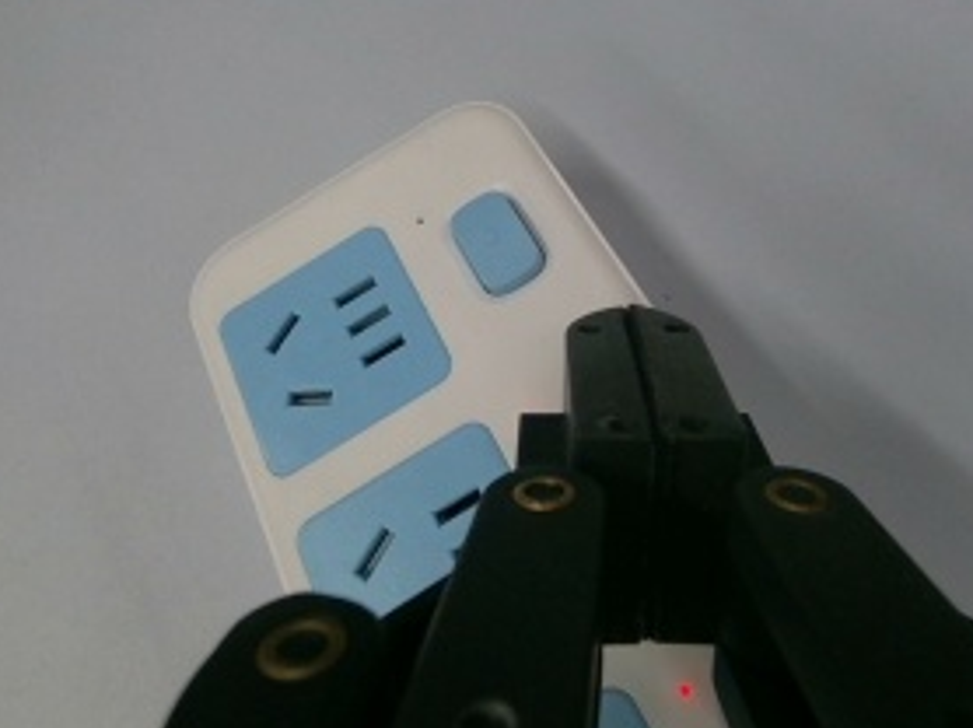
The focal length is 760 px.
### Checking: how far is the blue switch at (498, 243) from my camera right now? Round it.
0.13 meters

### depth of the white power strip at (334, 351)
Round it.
0.13 meters

